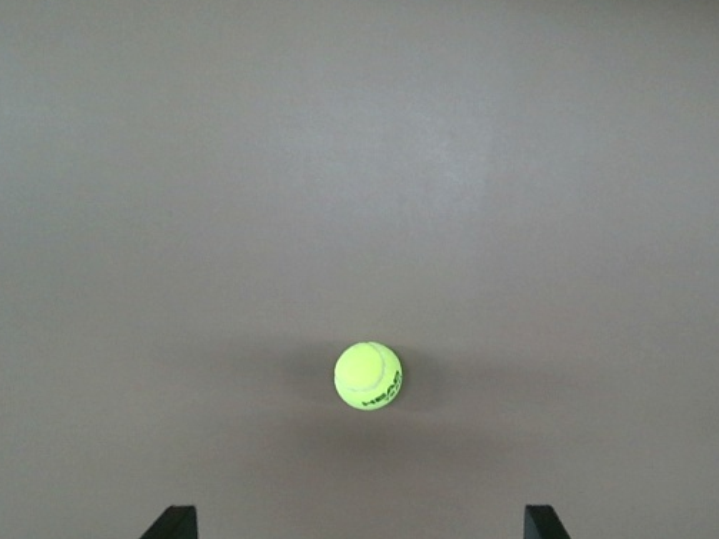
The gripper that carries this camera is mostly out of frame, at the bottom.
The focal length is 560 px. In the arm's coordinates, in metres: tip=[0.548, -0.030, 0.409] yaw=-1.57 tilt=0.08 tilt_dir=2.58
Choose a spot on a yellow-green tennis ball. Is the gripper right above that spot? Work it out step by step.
Yellow-green tennis ball: pixel (369, 371)
Spot straight below the gripper: (404, 304)
Gap right in the picture ≈ -0.032 m
Gap up in the picture ≈ -0.055 m
Picture right, in the arm's axes = (cos(yaw), sin(yaw)) = (cos(-1.57), sin(-1.57)) = (0.001, -1.000)
Picture up, in the arm's axes = (-sin(yaw), cos(yaw)) = (1.000, 0.001)
Move = gap right * picture right + gap up * picture up = -0.032 * (0.001, -1.000) + (-0.055) * (1.000, 0.001) = (-0.055, 0.032) m
Goal = tip + move = (0.548, -0.030) + (-0.055, 0.032) = (0.493, 0.002) m
Length of the move = sqrt((-0.055)^2 + 0.032^2) = 0.064 m
Lined up (within 0.02 m)? 0.064 >= 0.02, so no
